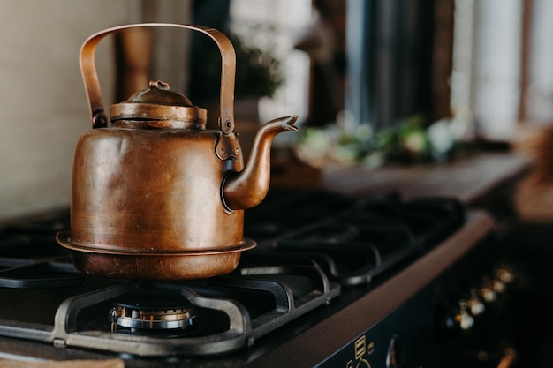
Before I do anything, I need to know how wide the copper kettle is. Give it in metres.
Something like 0.274 metres.
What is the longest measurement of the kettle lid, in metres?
It measures roughly 0.102 metres.
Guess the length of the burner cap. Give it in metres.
I'd say 0.086 metres.
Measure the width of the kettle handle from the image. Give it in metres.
Around 0.177 metres across.
